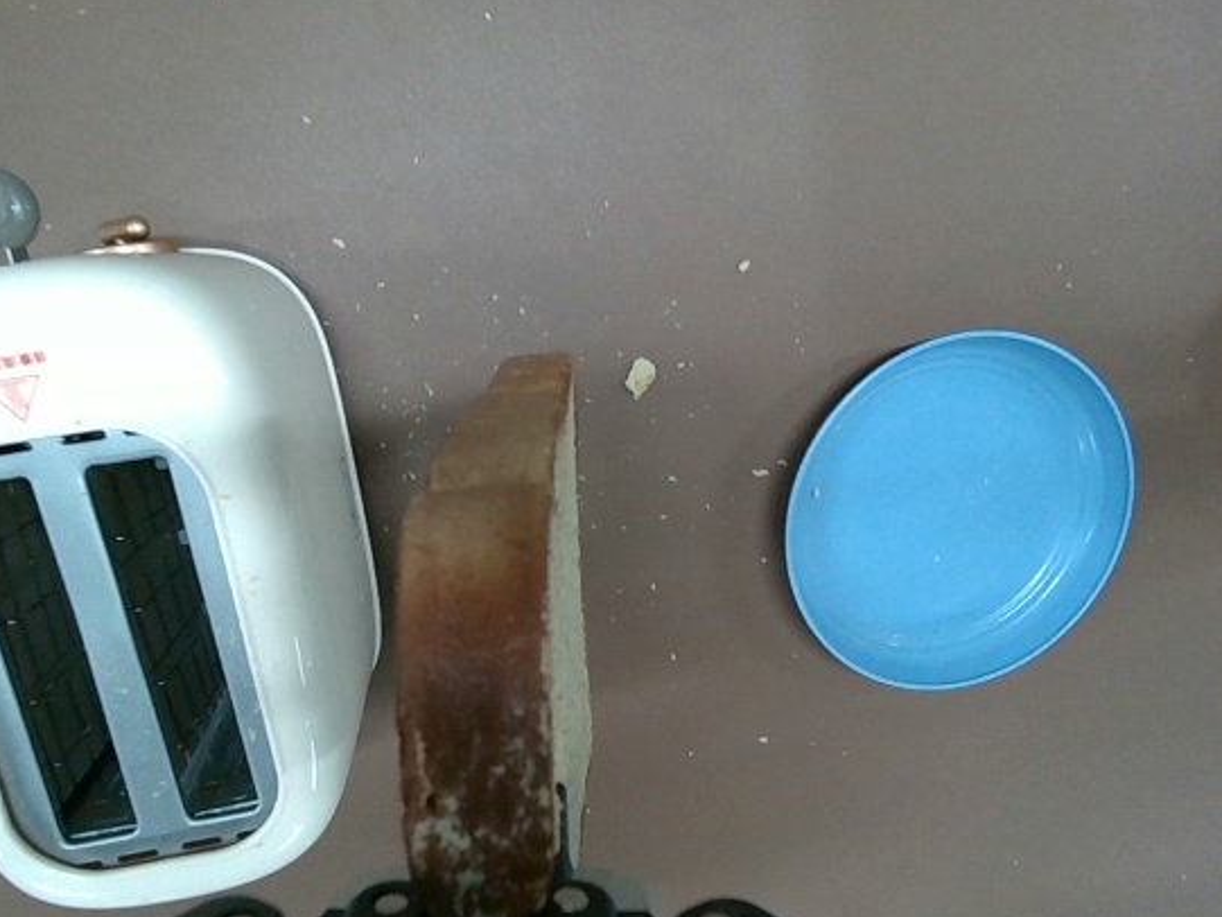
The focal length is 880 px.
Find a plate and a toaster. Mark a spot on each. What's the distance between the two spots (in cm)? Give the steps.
Plate: at (963, 498), depth: about 48.1 cm
Toaster: at (93, 452), depth: about 26.8 cm
Gap across the image: about 36.6 cm
Depth gap = 48.1 - 26.8 = 21.3 cm
Total distance = sqrt(gap across the image^2 + depth gap^2) = sqrt(36.6^2 + 21.3^2) = 42.3 cm
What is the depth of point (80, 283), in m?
0.255
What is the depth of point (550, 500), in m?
0.119
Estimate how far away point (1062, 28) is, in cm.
42.5
